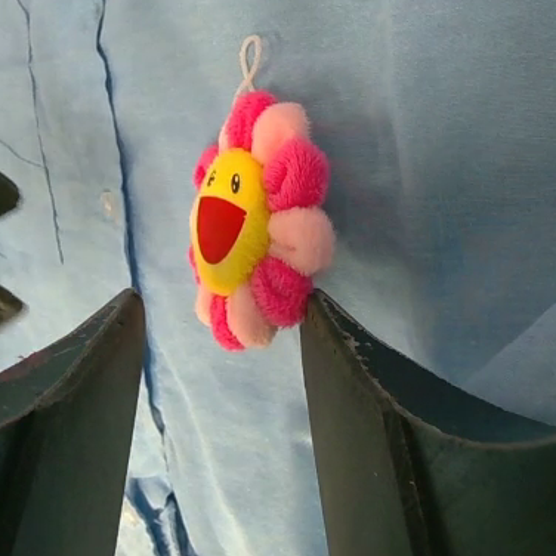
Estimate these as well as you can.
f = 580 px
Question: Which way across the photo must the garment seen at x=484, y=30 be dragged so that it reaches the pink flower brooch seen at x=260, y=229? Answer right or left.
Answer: Left.

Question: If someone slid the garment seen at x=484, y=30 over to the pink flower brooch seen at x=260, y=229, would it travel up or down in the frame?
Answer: Down.

